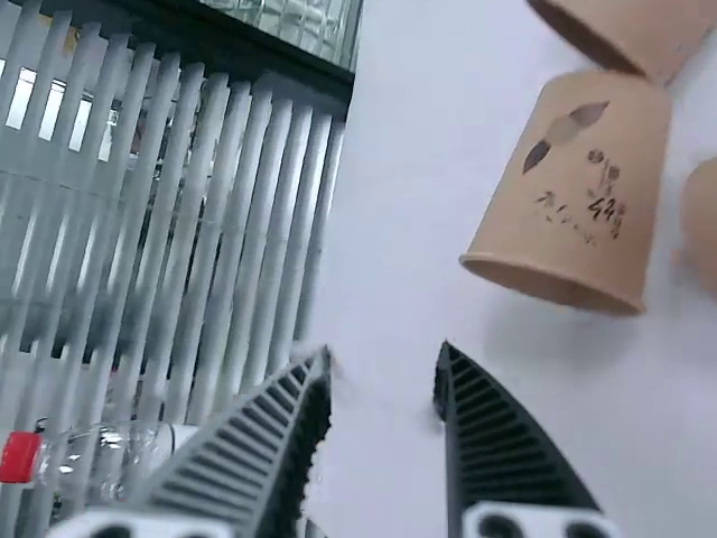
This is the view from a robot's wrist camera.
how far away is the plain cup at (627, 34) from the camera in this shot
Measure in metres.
0.186
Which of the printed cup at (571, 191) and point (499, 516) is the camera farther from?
printed cup at (571, 191)
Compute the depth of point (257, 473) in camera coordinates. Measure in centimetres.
8.9
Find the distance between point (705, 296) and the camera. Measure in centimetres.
18.9
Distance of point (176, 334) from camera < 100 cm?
yep
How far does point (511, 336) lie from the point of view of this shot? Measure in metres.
0.263
